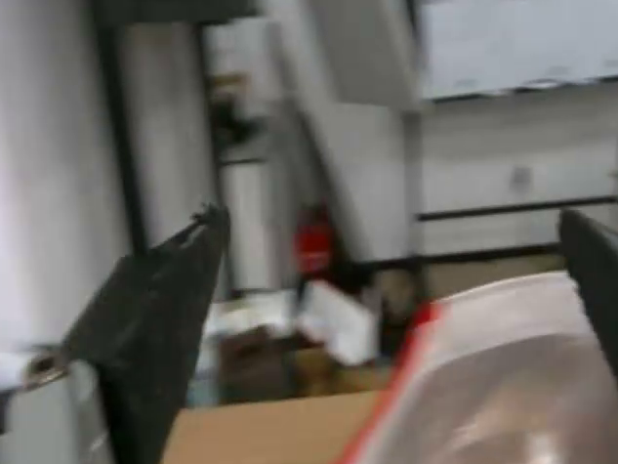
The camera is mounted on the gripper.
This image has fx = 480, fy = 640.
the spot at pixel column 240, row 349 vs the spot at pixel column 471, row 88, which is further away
the spot at pixel column 471, row 88
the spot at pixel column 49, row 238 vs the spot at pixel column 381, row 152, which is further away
the spot at pixel column 381, row 152
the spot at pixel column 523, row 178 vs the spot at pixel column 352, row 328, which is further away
the spot at pixel column 523, row 178
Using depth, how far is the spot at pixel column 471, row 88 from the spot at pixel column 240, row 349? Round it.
7 feet
